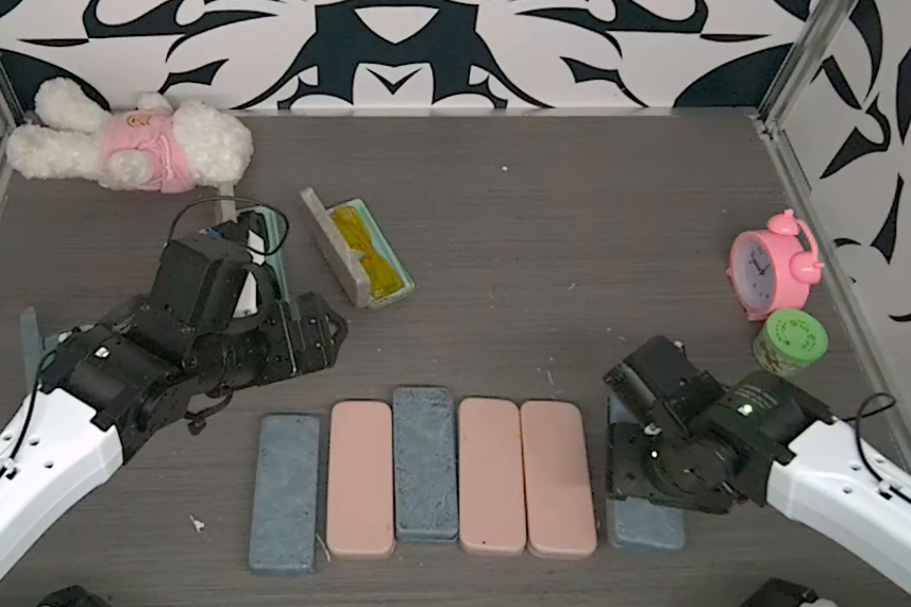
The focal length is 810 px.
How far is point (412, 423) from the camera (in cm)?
88.6
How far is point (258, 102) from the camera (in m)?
1.26
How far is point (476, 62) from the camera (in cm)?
120.3
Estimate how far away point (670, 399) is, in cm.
62.8
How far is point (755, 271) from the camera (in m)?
0.99
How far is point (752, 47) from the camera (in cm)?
118.7
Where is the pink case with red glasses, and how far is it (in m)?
(358, 433), 0.877 m
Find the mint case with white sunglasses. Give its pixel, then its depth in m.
(424, 418), 0.888 m
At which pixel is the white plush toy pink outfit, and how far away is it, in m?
(180, 146), 1.071 m
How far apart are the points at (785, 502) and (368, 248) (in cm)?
58.9
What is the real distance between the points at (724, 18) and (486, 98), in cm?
35.5
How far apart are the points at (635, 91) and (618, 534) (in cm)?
70.7
